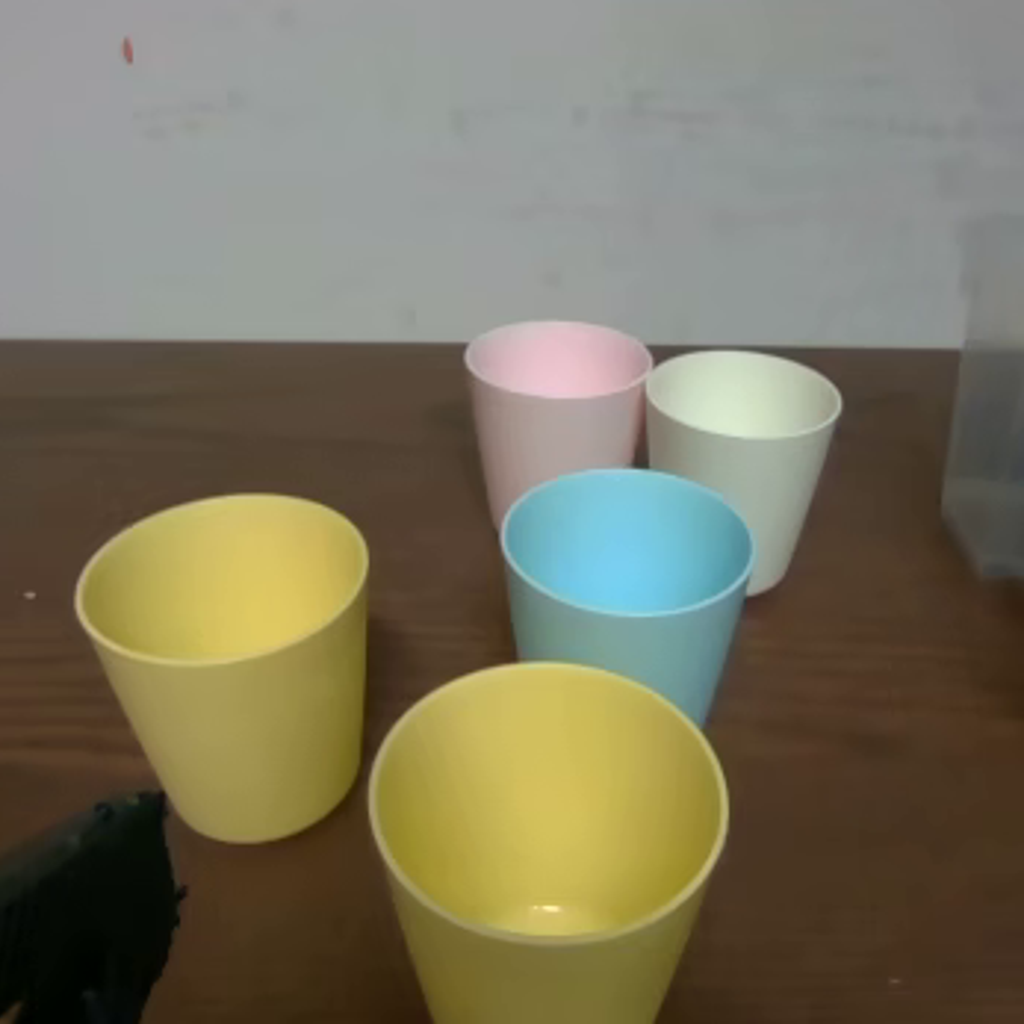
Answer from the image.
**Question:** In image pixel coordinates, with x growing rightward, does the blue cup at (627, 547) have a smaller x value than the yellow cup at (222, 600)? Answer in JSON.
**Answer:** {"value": "no"}

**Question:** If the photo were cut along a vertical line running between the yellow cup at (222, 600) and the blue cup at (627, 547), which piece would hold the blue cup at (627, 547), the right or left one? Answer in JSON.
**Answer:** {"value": "right"}

